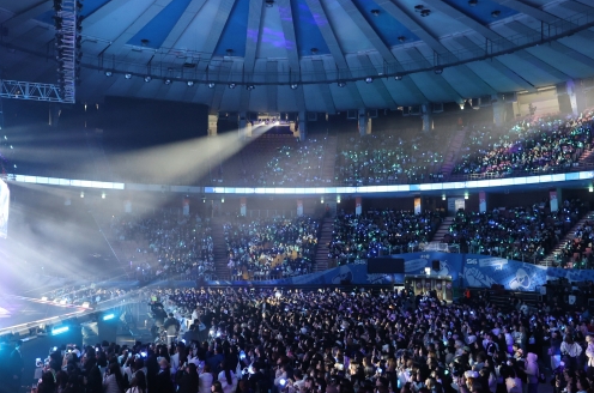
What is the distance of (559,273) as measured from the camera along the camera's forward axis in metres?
27.2

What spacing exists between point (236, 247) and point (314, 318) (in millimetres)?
21603

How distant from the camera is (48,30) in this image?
2700 cm

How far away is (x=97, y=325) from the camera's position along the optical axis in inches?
781

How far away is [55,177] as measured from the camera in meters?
37.1

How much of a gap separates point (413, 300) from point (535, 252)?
27.1 ft

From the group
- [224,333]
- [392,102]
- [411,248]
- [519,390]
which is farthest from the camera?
[392,102]

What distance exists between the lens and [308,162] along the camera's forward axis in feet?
148

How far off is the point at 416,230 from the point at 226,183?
14.5 meters

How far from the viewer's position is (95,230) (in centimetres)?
3874

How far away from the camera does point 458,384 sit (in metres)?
9.32

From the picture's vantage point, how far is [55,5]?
1714 centimetres

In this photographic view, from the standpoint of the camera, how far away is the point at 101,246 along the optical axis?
37.6 metres

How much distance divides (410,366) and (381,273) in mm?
22787

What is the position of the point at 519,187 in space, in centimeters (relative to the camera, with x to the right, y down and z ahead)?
(1408, -56, 3687)

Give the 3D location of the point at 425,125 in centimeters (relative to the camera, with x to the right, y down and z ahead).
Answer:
(953, -529, 4284)

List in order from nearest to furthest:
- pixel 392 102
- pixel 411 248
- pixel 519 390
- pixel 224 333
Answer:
1. pixel 519 390
2. pixel 224 333
3. pixel 411 248
4. pixel 392 102

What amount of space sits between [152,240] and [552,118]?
91.0 ft

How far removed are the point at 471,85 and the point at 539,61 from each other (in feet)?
17.7

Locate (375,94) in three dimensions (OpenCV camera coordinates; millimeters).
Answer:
(5358, -7023, 39433)

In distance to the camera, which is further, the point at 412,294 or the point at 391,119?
the point at 391,119

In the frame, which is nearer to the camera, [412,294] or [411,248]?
[412,294]
